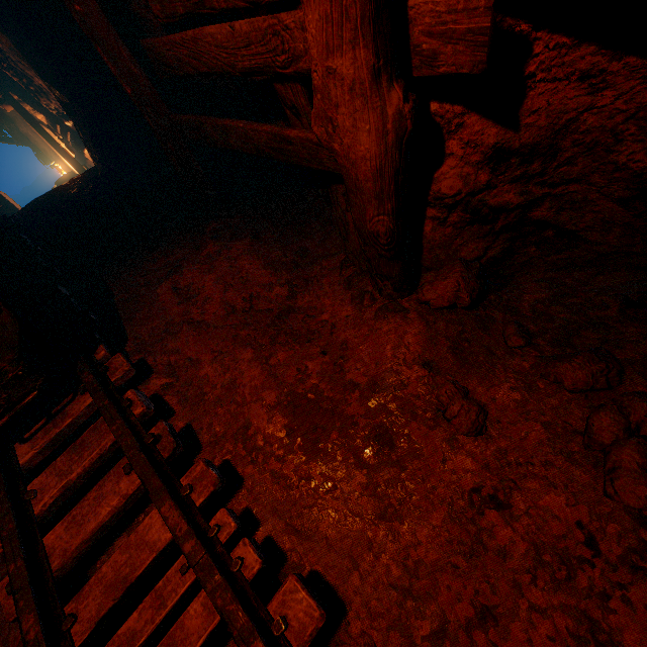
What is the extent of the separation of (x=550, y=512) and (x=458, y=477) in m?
0.38

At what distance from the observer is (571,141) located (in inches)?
58.5

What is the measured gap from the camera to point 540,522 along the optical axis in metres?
1.40

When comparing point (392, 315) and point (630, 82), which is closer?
point (630, 82)

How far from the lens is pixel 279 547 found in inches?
65.6

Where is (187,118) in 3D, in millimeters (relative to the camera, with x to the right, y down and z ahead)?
(-1171, -1762, 2785)

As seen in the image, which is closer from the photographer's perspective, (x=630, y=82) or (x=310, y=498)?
(x=630, y=82)

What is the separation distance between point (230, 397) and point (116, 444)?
74cm

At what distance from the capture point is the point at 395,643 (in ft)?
4.38

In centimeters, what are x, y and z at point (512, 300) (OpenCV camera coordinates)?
(118, -14, 203)

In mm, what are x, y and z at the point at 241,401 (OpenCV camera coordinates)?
(-569, 541, 2234)

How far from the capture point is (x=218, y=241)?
10.6 ft

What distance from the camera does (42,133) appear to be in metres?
8.48

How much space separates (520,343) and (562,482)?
2.29 feet

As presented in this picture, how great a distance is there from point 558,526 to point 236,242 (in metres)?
3.06

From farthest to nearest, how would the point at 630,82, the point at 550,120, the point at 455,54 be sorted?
the point at 550,120 → the point at 630,82 → the point at 455,54

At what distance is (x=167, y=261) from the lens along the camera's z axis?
3.24 metres

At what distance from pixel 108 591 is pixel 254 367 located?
4.43 feet

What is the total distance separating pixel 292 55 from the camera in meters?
1.59

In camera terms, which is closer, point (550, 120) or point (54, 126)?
point (550, 120)

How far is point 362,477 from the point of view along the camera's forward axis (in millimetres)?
1720

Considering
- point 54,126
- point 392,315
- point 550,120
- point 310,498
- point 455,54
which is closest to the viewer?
point 455,54

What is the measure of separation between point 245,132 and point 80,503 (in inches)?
102
